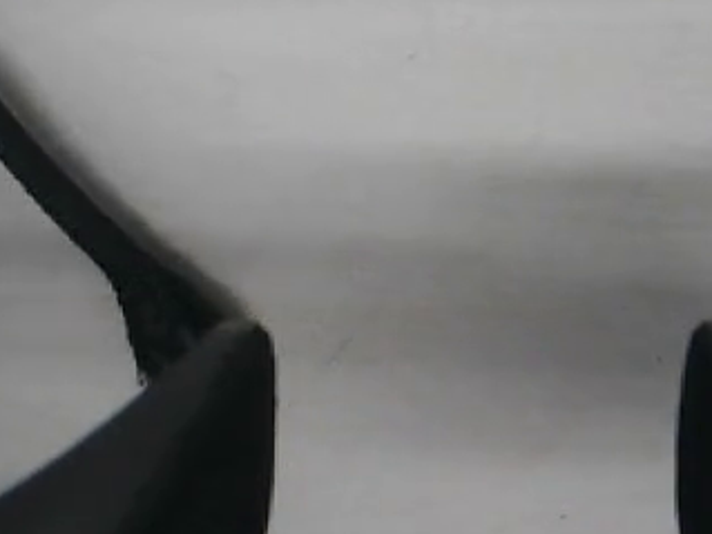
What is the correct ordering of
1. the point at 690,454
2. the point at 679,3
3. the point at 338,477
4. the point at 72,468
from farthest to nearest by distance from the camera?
the point at 338,477 > the point at 679,3 > the point at 690,454 > the point at 72,468

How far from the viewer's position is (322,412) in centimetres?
21.3

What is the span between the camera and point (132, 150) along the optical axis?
8.01 inches

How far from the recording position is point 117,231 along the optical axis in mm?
202

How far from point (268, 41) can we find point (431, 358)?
0.065 m

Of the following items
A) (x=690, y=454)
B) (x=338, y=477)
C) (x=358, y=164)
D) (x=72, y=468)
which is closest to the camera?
(x=72, y=468)

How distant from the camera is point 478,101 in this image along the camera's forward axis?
0.608ft

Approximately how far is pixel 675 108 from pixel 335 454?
9.2 centimetres

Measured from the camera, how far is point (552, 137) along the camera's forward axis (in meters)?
0.185

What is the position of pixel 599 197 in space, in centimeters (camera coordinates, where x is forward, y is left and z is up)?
(18.6, -4.2, 1.2)

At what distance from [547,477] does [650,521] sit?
20 millimetres

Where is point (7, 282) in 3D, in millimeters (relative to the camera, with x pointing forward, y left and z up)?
(219, 66, -2)

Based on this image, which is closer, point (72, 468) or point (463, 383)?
point (72, 468)

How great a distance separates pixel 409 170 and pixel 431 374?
0.039 metres

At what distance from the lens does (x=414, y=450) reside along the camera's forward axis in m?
0.212

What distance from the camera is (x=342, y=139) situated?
193 millimetres

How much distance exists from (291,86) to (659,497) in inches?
3.93

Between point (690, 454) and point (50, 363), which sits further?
point (50, 363)

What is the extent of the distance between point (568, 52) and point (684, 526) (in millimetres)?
88

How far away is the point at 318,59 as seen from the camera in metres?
0.189

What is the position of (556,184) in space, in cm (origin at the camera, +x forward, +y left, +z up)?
(18.7, -3.5, 1.4)

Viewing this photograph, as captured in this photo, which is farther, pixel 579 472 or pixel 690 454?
pixel 579 472

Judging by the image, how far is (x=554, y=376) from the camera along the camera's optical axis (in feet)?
0.656
